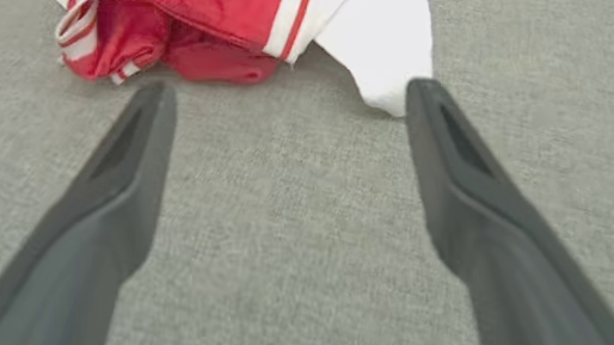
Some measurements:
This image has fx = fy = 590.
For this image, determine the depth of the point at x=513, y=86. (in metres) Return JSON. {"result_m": 0.262}
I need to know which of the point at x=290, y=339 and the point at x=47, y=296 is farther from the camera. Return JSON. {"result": "point at x=290, y=339"}
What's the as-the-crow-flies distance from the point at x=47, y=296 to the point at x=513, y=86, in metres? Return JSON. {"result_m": 0.234}
